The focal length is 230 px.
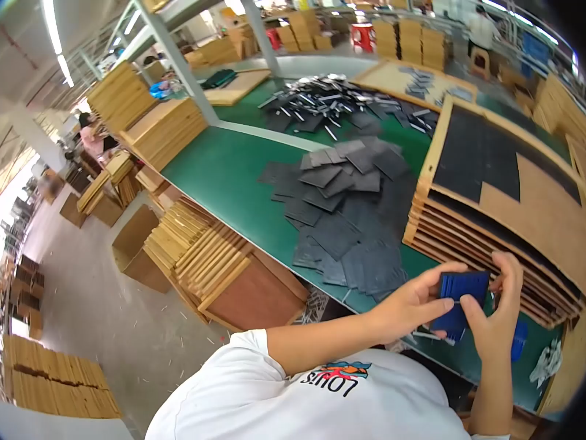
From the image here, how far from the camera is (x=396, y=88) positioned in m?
0.671

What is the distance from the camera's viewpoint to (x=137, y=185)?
6.365 feet

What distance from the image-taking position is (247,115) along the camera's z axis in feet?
2.605

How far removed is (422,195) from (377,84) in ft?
2.112

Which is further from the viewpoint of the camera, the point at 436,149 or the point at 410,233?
the point at 410,233

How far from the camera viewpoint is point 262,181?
59.6cm

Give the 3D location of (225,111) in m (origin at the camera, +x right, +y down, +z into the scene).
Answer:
(-0.287, -0.478, 0.874)

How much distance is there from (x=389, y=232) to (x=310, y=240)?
0.162 meters

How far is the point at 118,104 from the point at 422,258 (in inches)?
52.30

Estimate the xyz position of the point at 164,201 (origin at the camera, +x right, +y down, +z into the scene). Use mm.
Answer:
(-913, -137, 1422)

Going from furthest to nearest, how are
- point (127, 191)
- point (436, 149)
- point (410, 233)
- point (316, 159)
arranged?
point (127, 191) > point (316, 159) > point (410, 233) > point (436, 149)

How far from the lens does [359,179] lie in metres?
0.489

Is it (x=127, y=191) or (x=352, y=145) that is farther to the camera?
(x=127, y=191)

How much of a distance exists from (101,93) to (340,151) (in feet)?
3.631

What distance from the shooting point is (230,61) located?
207.5 centimetres

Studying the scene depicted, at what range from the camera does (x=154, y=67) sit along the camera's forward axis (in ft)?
5.237

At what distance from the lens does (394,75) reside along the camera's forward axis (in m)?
0.728

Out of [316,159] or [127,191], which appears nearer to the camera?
[316,159]

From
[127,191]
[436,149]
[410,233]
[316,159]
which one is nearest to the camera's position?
[436,149]

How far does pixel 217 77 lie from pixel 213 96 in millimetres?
219

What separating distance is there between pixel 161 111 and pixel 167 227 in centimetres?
53.8

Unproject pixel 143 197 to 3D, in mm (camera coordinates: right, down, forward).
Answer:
(-1482, -239, 1885)

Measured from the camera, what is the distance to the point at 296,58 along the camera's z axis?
3.550 feet
